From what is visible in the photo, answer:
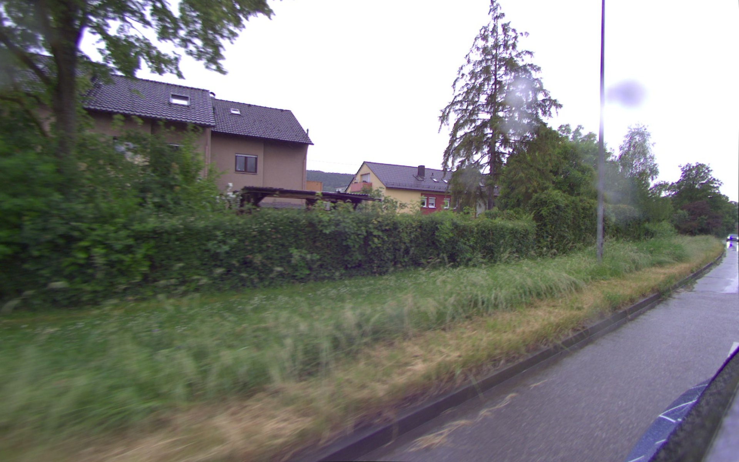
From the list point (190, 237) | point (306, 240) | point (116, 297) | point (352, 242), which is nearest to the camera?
point (116, 297)

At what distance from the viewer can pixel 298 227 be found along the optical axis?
26.5 feet

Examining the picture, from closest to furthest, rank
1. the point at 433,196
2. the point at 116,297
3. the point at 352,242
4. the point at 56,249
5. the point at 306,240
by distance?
1. the point at 56,249
2. the point at 116,297
3. the point at 306,240
4. the point at 352,242
5. the point at 433,196

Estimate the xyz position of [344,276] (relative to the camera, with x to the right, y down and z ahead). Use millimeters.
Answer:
(-478, 1126, 9000)

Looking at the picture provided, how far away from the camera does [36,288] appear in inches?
211

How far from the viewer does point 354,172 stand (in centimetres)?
4672

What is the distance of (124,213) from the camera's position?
6.04m

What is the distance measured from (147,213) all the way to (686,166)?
100m

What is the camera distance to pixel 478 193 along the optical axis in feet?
75.8

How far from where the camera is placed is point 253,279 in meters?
7.55

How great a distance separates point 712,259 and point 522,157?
9.21m

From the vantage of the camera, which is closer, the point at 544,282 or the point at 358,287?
the point at 544,282

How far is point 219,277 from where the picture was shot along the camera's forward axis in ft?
23.4

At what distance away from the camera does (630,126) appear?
106ft

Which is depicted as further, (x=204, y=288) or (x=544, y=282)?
(x=204, y=288)

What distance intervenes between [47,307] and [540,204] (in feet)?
55.5

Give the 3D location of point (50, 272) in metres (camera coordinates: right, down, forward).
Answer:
(-4.42, 0.62, 5.38)

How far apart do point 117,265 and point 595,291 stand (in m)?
8.61

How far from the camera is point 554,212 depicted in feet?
54.8

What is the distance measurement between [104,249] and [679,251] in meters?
18.3

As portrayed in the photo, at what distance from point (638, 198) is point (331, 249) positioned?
31.9 meters

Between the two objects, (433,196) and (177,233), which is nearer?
(177,233)

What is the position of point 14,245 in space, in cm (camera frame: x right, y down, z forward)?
(-461, 24, 503)
